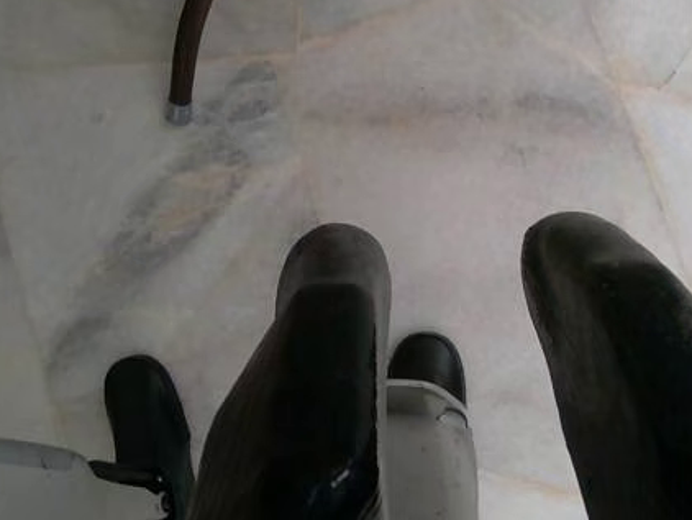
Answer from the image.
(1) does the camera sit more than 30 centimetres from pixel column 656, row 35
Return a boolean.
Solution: True
